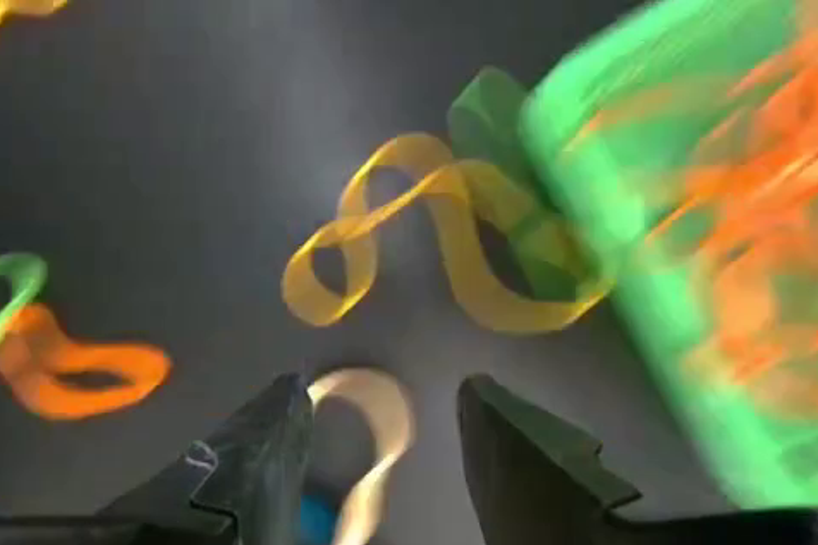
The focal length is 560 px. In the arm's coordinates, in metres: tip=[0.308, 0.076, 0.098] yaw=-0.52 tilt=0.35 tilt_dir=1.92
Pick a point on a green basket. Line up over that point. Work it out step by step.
Green basket: pixel (786, 463)
Going straight down, the gripper lands at: (442, 320)
Offset right in the image ≈ 0.109 m
Offset up in the image ≈ -0.040 m
Image right, in the arm's axes = (cos(yaw), sin(yaw)) = (cos(-0.52), sin(-0.52)) = (0.868, -0.497)
Image up, in the arm's axes = (-sin(yaw), cos(yaw)) = (0.497, 0.868)
Move = offset right · image right + offset up · image up = 0.109 · (0.868, -0.497) + (-0.040) · (0.497, 0.868) = (0.075, -0.089) m
New position = tip + move = (0.308, 0.076) + (0.075, -0.089) = (0.383, -0.013) m
Distance to move = √(0.075² + (-0.089)²) = 0.116 m
Already lined up (within 0.02 m)? 0.116 ≥ 0.02, so no
